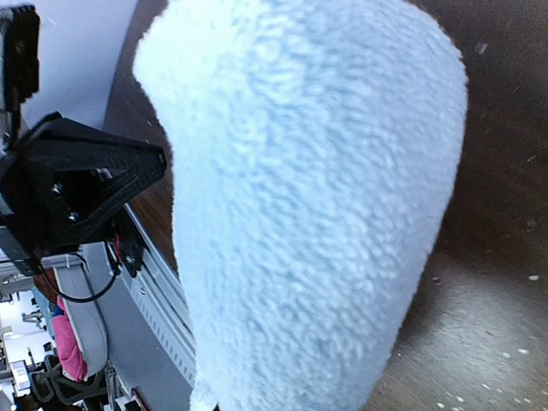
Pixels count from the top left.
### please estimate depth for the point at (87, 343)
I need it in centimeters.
approximately 49.3 cm

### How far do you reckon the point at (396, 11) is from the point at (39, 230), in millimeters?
approximately 191 mm

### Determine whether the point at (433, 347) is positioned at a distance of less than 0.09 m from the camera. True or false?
false

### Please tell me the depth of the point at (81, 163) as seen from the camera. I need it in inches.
approximately 5.0 in

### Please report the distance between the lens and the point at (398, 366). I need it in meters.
approximately 0.150 m

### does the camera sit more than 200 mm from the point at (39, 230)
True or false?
false

